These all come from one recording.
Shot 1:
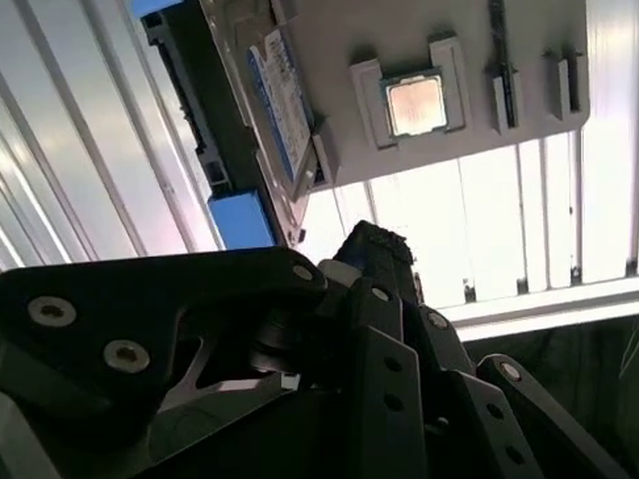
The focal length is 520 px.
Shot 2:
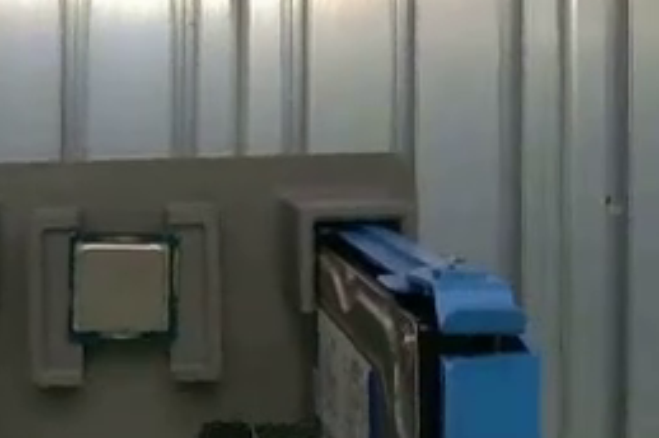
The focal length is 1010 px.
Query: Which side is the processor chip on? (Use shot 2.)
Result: left
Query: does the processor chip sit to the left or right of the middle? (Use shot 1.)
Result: right
